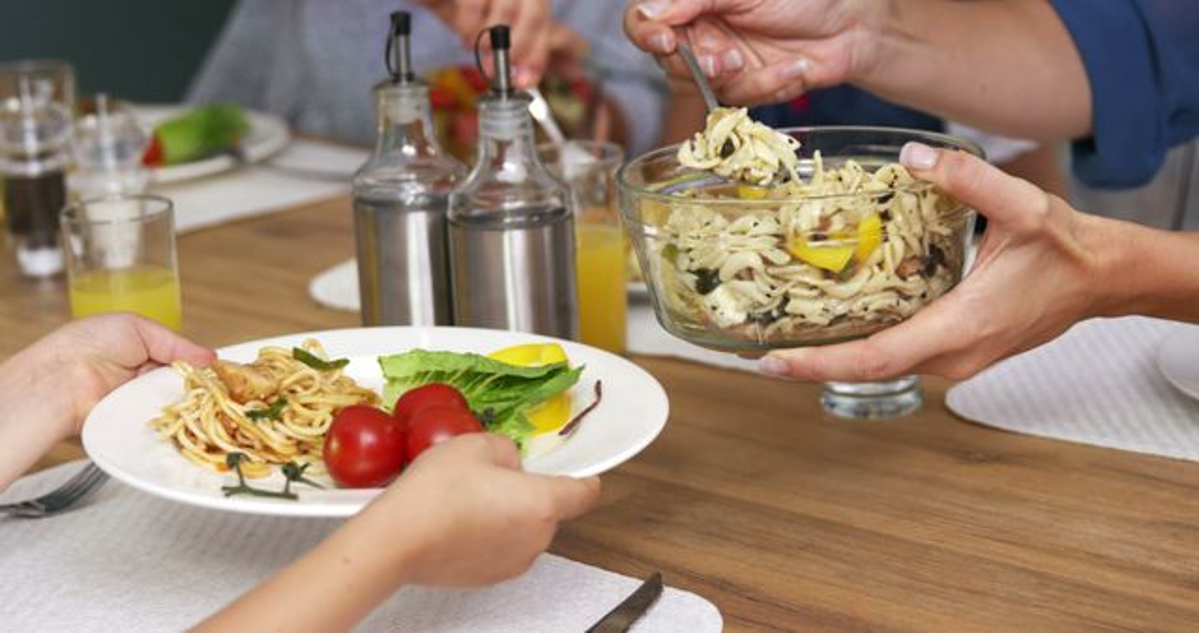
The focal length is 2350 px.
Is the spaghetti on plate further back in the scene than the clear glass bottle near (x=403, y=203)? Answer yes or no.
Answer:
No.
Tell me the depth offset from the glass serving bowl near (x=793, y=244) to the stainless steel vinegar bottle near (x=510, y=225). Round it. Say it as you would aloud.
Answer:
Eighteen centimetres.
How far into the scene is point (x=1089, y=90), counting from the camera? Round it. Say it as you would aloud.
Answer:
One hundred seventy-three centimetres.
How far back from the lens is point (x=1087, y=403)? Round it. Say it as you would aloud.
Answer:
One hundred thirty-seven centimetres.
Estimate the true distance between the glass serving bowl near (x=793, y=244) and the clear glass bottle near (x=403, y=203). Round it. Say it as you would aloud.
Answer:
Thirty-two centimetres.
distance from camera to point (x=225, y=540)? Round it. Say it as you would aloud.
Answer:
One hundred twenty-four centimetres.
